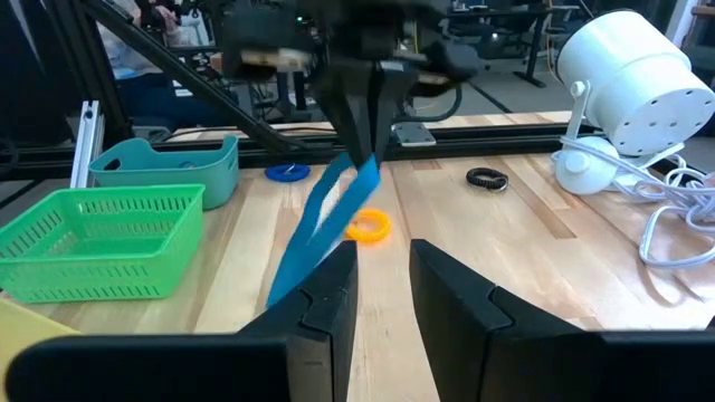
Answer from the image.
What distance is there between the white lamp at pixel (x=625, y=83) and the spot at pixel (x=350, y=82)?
The white lamp at pixel (x=625, y=83) and the spot at pixel (x=350, y=82) are 322 millimeters apart.
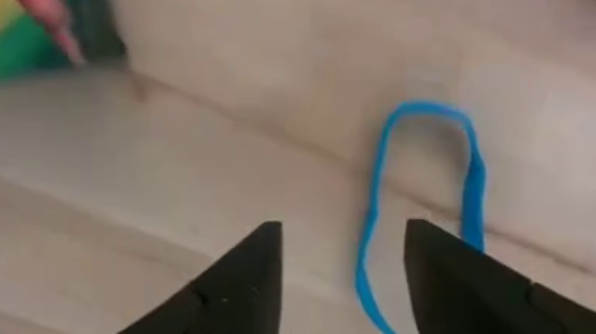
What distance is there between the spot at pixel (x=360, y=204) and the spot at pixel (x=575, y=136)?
The spot at pixel (x=360, y=204) and the spot at pixel (x=575, y=136) are 64 millimeters apart.
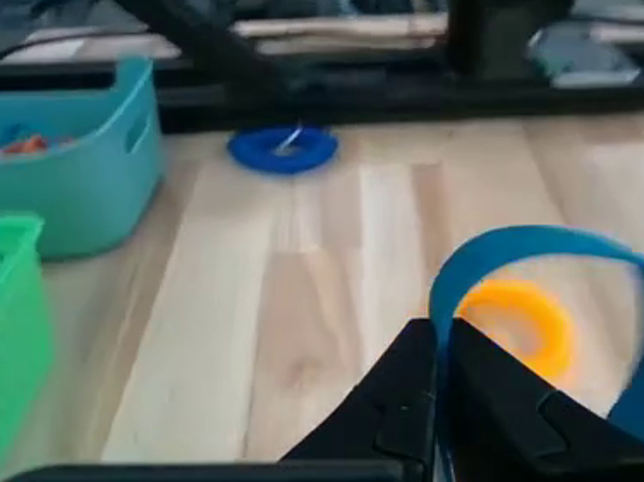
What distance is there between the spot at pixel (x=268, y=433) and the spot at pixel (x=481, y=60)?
The spot at pixel (x=268, y=433) and the spot at pixel (x=481, y=60) are 244 millimeters apart.
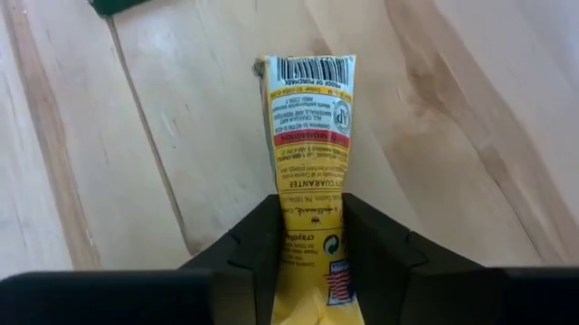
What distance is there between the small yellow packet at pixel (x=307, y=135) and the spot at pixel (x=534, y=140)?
The small yellow packet at pixel (x=307, y=135) and the spot at pixel (x=534, y=140) are 105 millimeters apart.
